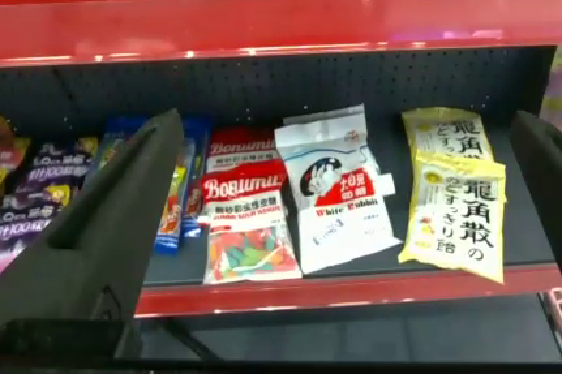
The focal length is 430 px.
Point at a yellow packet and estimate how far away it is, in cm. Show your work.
Pixel: (457, 192)
Opposite edges: (410, 208), (502, 223)
Apparent size = √((502 - 410)² + (223 - 208)²) = 93 px
True size ≈ 12.7 cm
Distance = focal length · true size / apparent size = 430 · 12.7 / 93 = 58.7 cm
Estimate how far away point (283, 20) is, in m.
0.256
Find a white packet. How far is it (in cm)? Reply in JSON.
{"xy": [333, 192], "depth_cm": 61.1}
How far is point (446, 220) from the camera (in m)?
0.596
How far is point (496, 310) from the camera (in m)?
0.926
